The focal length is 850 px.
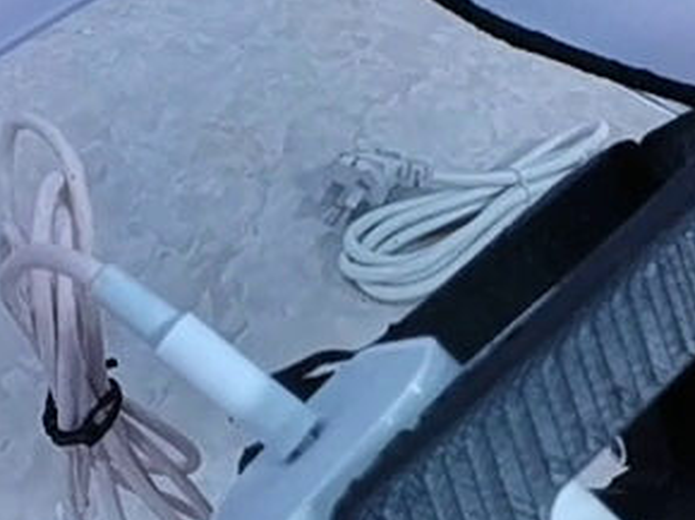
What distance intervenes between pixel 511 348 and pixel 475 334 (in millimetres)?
47

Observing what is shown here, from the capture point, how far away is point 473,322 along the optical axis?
0.354ft

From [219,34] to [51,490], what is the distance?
0.32 m

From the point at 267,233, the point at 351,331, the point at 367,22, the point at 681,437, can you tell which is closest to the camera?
the point at 681,437

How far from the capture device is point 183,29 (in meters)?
0.54

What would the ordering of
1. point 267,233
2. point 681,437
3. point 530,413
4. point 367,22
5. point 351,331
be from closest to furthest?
point 530,413 < point 681,437 < point 351,331 < point 267,233 < point 367,22

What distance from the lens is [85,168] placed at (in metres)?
0.45

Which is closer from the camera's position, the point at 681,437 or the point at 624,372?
the point at 624,372

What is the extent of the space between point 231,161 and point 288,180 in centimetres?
3.5

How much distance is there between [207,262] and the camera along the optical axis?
1.370 ft

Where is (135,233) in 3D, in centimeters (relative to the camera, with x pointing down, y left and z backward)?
(-1.4, 10.9, -42.5)

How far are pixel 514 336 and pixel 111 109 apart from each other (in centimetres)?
46.0

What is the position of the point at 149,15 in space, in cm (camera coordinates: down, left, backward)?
(-16.5, 13.4, -54.6)

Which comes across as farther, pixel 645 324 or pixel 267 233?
pixel 267 233

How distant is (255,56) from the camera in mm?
525

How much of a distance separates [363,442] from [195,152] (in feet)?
1.38

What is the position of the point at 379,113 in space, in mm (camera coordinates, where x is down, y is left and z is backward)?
(-87, -19, -500)

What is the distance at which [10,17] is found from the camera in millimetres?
524

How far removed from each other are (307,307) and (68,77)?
0.23 meters

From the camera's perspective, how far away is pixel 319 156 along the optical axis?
47.0 cm

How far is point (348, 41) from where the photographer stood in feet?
1.78

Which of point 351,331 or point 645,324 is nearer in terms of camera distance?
point 645,324

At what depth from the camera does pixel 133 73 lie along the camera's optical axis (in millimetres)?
506
